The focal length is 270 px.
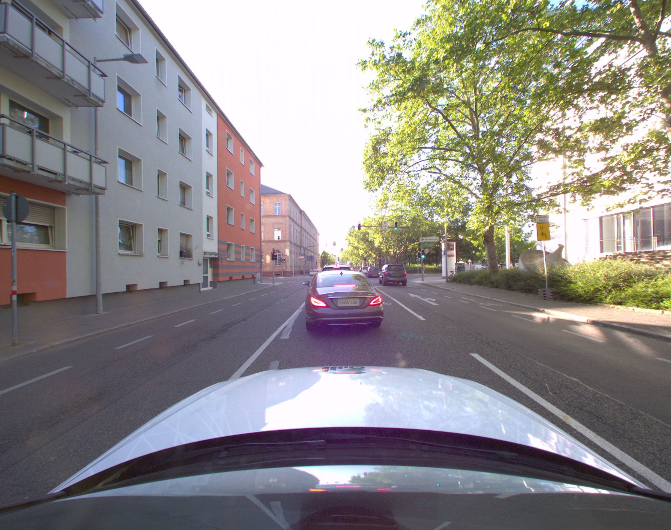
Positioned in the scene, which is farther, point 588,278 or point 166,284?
point 166,284

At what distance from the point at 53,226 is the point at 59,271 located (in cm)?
144

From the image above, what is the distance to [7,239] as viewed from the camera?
23.6 ft

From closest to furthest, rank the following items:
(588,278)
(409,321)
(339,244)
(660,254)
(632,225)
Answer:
1. (409,321)
2. (588,278)
3. (660,254)
4. (632,225)
5. (339,244)

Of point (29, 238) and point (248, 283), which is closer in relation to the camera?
point (29, 238)

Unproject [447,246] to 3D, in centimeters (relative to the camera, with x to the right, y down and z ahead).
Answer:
(1166, -191, 2780)

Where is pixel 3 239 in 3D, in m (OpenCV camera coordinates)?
(-8.73, -0.67, 7.13)

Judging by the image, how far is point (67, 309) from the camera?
8.52 m

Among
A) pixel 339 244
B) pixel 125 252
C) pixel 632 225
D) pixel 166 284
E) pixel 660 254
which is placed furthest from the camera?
pixel 339 244

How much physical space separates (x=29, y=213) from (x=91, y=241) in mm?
3839

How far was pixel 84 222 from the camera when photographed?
353 inches

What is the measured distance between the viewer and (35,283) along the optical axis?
7.52m

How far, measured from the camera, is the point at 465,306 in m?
10.0

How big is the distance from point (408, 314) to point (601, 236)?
81.8ft

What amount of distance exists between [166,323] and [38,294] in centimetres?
341

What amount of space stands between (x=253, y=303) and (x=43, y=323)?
6.33 meters

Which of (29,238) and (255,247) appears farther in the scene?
(255,247)

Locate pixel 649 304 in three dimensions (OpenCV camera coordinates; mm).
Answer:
(9072, 1139, 7586)

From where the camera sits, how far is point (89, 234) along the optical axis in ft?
29.8

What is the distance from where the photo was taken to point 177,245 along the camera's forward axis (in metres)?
13.8

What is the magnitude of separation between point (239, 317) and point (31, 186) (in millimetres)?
6624

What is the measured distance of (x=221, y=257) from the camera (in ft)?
62.1

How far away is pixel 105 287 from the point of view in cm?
971
